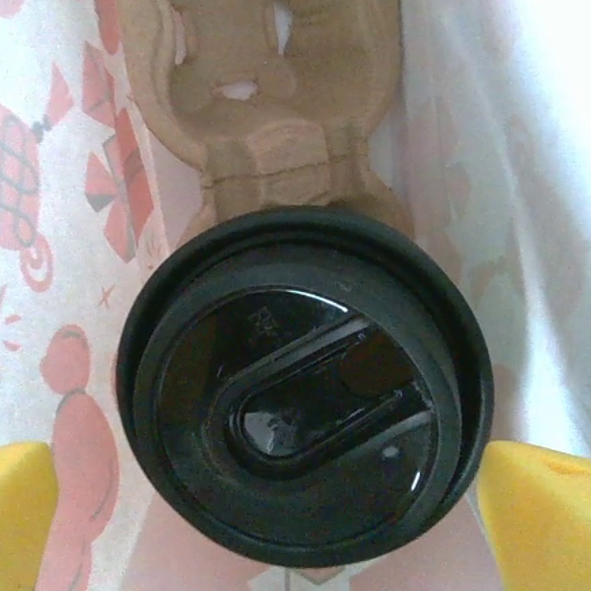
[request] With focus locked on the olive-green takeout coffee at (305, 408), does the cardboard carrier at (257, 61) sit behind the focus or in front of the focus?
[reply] behind the focus
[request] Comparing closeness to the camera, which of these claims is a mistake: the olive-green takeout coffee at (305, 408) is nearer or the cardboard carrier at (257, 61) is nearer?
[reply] the cardboard carrier is nearer
